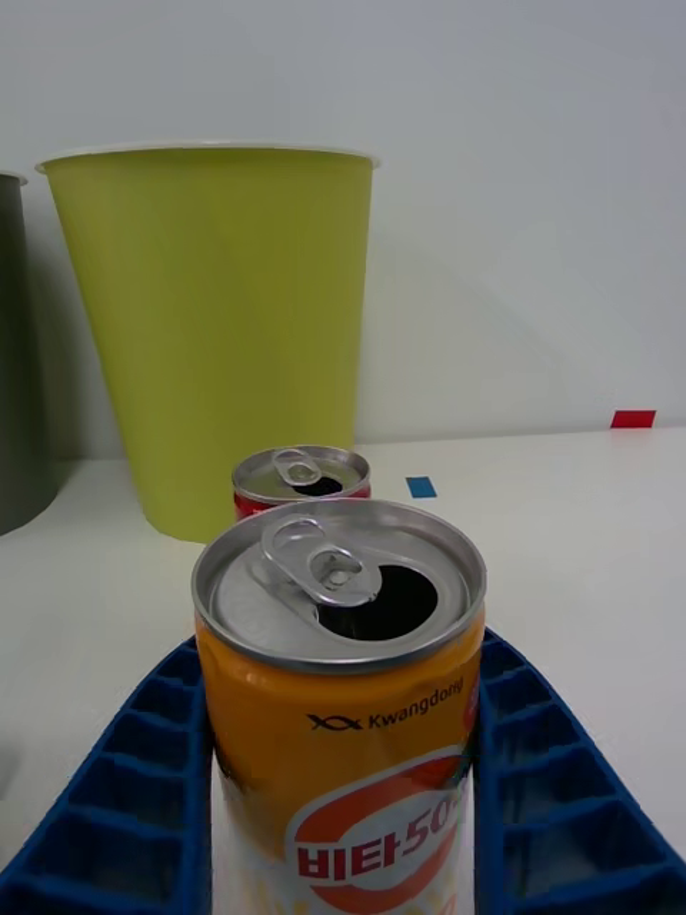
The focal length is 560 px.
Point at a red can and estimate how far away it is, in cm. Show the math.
Position in the image: (263, 481)
Opposite edges: (234, 487), (368, 464)
Apparent size = √((368 - 234)² + (487 - 464)²) = 136 px
True size ≈ 5.1 cm
Depth = focal length · true size / apparent size = 560 · 5.1 / 136 = 21.0 cm
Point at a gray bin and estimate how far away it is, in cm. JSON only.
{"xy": [27, 481], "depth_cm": 39.6}
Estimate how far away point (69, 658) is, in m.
0.270
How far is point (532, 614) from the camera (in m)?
0.294
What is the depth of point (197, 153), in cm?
26.1
